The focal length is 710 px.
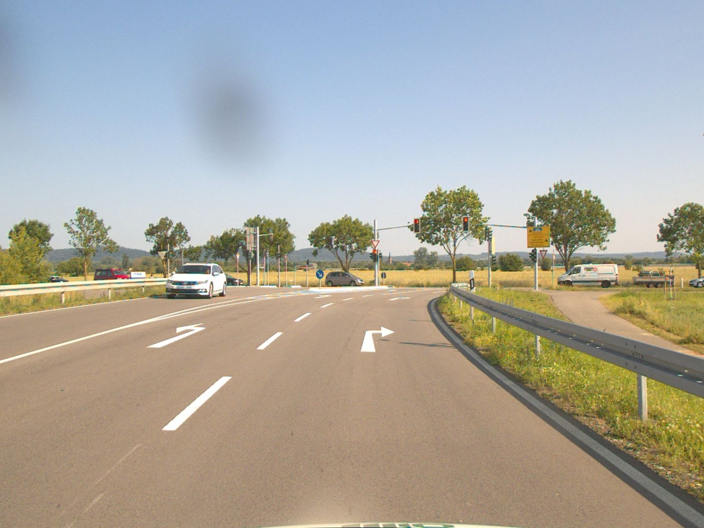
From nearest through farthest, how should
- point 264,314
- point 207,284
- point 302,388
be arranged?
1. point 302,388
2. point 264,314
3. point 207,284

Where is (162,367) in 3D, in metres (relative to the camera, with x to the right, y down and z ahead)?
(-2.69, 1.40, 10.12)

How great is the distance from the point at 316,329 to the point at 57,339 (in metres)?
5.40

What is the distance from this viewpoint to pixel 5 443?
5.89m

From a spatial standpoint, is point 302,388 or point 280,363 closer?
point 302,388

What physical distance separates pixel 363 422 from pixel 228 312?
49.0 feet

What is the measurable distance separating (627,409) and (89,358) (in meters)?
7.81

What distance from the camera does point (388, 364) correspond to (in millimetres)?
10596

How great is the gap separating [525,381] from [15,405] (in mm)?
6095

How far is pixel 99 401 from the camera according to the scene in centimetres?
762

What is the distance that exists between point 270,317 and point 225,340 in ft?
19.4

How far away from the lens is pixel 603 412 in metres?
7.31

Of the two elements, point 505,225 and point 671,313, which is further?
point 505,225

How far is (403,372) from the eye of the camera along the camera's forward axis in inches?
388

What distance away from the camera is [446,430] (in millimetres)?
6481

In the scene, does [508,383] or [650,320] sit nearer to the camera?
[508,383]

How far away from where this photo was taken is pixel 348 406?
7589 mm

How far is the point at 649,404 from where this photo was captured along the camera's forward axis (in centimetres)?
747

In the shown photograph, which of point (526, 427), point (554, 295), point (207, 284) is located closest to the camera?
point (526, 427)

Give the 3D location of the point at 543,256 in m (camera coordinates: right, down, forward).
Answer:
(16.64, -0.63, 61.53)

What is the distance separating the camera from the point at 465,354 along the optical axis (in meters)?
11.9

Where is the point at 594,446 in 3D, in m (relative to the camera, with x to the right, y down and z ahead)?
(2.05, 1.48, 6.00)

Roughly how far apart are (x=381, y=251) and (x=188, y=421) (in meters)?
60.4
